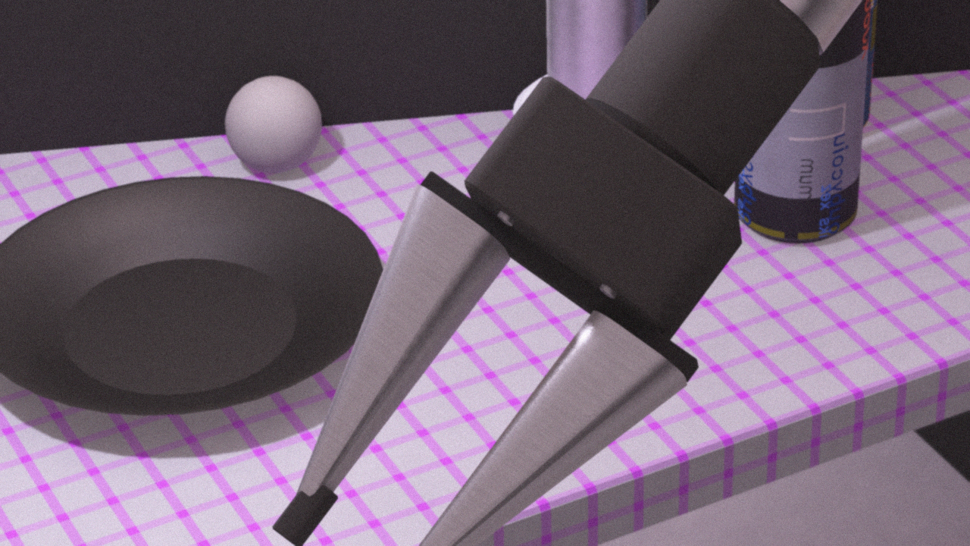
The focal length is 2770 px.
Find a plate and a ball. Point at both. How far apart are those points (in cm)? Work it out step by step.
Plate: pixel (181, 295), depth ≈ 115.2 cm
Ball: pixel (273, 124), depth ≈ 120.7 cm
Offset in the image plane ≈ 8.1 cm
Depth offset = 120.7 − 115.2 = 5.5 cm
Total distance = √(offset in the image plane² + depth offset²) = √(8.1² + 5.5²) = 9.8 cm
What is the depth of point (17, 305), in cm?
113.2
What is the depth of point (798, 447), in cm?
109.0
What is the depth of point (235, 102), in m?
1.218
